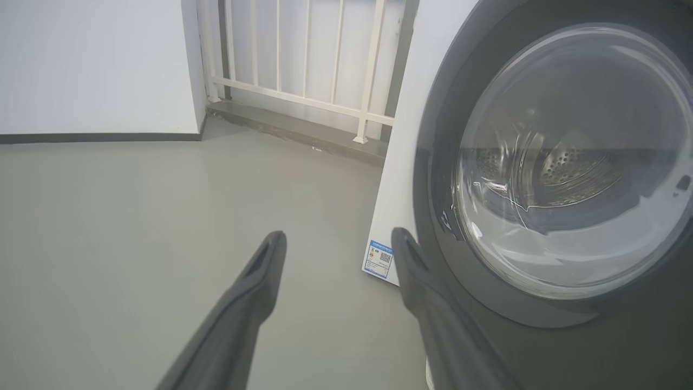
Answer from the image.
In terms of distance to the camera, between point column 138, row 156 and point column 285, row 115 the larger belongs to point column 285, row 115.
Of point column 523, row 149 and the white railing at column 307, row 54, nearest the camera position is point column 523, row 149.
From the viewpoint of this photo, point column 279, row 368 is 0.512 m away.
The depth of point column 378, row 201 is 0.611 m.
